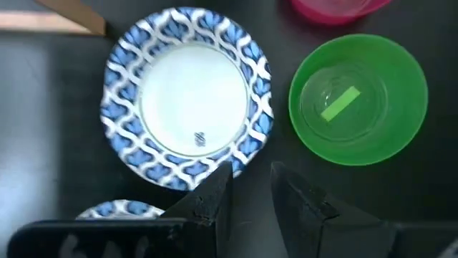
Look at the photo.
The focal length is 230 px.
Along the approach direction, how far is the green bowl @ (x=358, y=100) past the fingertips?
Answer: Roughly 14.6 centimetres
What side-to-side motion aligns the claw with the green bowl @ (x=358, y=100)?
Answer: 12.5 centimetres to the right
